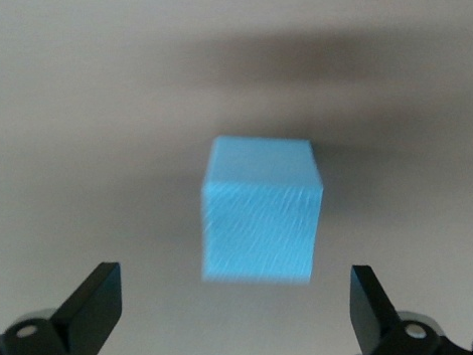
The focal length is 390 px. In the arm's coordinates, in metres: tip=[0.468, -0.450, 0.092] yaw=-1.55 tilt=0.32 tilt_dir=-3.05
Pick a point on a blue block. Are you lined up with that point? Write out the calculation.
Blue block: pixel (261, 209)
Where the gripper would land: (240, 204)
Error right in the image ~ 0.011 m
Error up in the image ~ -0.004 m
Image right, in the arm's axes = (cos(yaw), sin(yaw)) = (cos(-1.55), sin(-1.55)) = (0.021, -1.000)
Image up, in the arm's axes = (-sin(yaw), cos(yaw)) = (1.000, 0.021)
Move = error right * image right + error up * image up = 0.011 * (0.021, -1.000) + (-0.004) * (1.000, 0.021) = (-0.004, -0.011) m
Goal = tip + move = (0.468, -0.450) + (-0.004, -0.011) = (0.464, -0.461) m
Length of the move = sqrt((-0.004)**2 + (-0.011)**2) = 0.012 m
Lined up (within 0.02 m)? 0.012 < 0.02, so yes
